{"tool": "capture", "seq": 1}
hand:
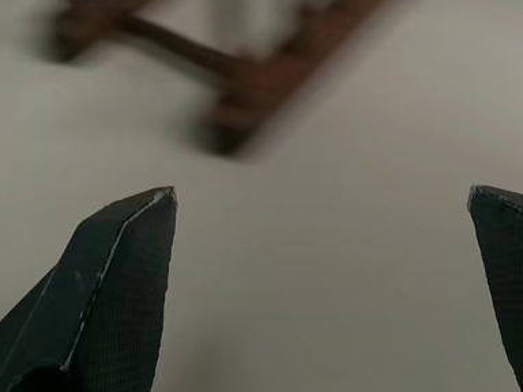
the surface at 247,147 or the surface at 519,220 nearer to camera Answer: the surface at 519,220
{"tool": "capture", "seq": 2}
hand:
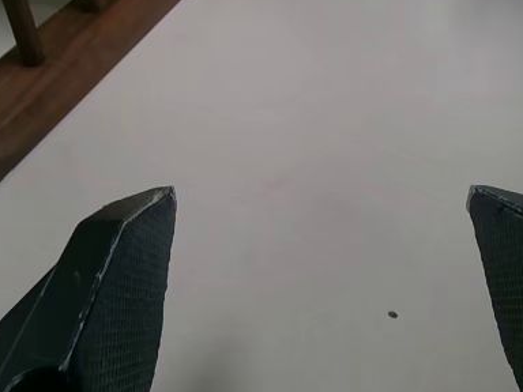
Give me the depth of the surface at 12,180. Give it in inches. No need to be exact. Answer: ~7 inches
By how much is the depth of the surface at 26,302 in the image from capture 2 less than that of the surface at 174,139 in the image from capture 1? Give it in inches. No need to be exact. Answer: 5 inches
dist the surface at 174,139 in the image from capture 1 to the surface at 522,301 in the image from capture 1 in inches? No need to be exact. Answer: ~6 inches
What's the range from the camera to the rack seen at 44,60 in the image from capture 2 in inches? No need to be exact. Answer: ~7 inches
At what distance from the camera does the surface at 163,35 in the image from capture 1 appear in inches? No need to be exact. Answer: ~9 inches
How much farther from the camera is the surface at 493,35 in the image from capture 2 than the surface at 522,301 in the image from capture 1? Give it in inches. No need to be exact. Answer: 6 inches
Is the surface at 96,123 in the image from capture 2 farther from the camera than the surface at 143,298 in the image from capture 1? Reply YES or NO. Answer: YES
